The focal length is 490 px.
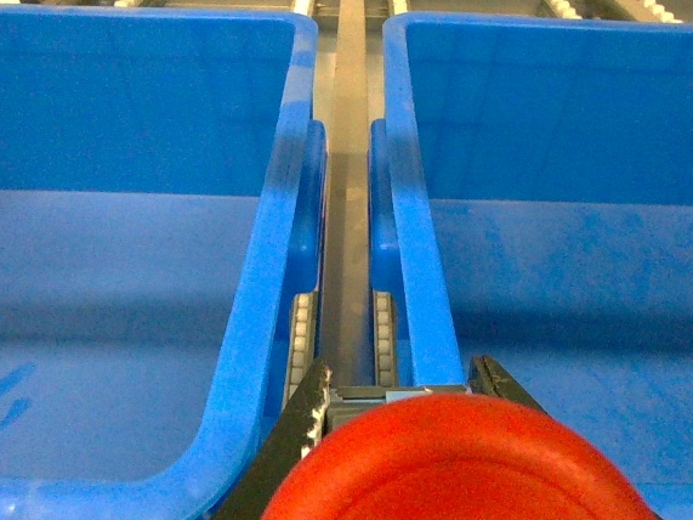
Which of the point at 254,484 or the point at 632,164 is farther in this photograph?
the point at 632,164

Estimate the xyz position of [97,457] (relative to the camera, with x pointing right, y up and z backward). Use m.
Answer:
(-0.143, -0.114, -0.285)

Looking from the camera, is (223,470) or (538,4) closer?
(223,470)

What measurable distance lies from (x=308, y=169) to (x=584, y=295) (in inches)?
10.19

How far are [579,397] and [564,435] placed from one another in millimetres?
276

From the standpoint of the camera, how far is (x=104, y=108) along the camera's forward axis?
1.217 feet

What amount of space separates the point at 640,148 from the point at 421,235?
309mm

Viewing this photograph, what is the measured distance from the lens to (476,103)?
36.1 centimetres

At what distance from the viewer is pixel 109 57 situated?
1.121 feet

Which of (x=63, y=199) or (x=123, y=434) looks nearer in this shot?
(x=123, y=434)

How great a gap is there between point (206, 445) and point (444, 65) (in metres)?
0.302

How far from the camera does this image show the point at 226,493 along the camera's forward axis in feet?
0.385

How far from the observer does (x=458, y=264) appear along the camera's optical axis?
0.388 m

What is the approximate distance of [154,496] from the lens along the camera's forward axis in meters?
0.114

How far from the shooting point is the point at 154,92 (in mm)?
359

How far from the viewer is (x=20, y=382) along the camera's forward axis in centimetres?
31.8

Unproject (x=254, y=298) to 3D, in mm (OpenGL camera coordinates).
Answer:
(-30, -12, -160)

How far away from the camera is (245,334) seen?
0.490ft

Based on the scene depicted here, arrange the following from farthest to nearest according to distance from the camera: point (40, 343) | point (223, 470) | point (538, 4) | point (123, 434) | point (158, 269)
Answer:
point (538, 4)
point (158, 269)
point (40, 343)
point (123, 434)
point (223, 470)

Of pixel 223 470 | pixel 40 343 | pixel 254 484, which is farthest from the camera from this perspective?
pixel 40 343

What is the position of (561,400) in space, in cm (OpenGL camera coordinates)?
(13.9, -9.1, -31.3)

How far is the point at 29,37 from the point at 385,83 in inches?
9.69
